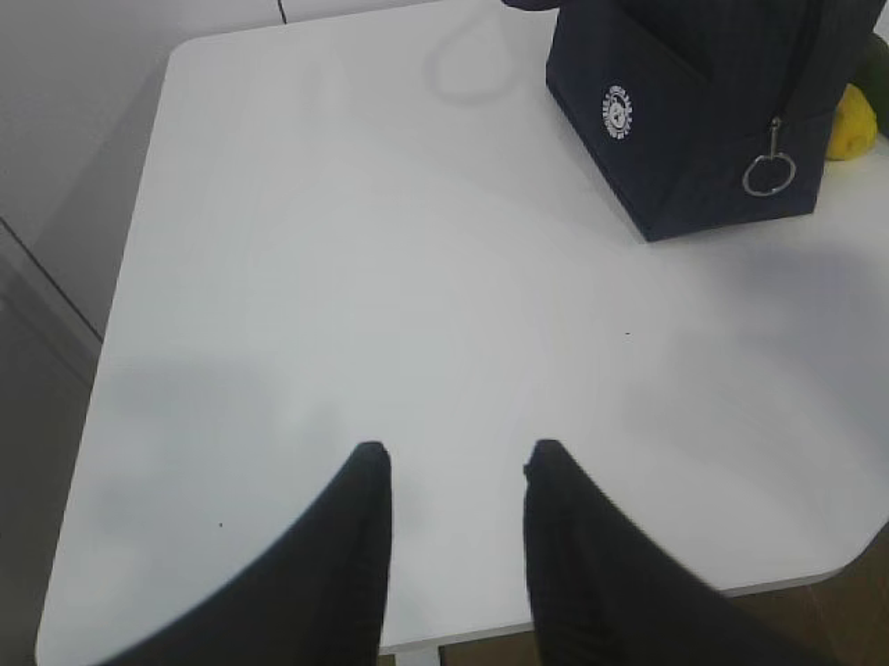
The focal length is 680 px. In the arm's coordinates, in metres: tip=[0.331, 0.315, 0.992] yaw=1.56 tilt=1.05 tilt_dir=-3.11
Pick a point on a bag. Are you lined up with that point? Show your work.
Bag: pixel (695, 111)
Where the gripper would land if it went straight down: below the picture
Error right in the picture ≈ 0.116 m
Error up in the picture ≈ 0.254 m
Picture right, in the arm's axes = (cos(yaw), sin(yaw)) = (cos(1.56), sin(1.56)) = (0.011, 1.000)
Picture up, in the arm's axes = (-sin(yaw), cos(yaw)) = (-1.000, 0.011)
Move = error right × picture right + error up × picture up = 0.116 × (0.011, 1.000) + 0.254 × (-1.000, 0.011) = (-0.253, 0.119) m
Goal = tip + move = (0.331, 0.315) + (-0.253, 0.119) = (0.078, 0.434) m
Distance to move = √((-0.253)² + 0.119²) = 0.280 m
Lined up (within 0.02 m)? 0.280 ≥ 0.02, so no
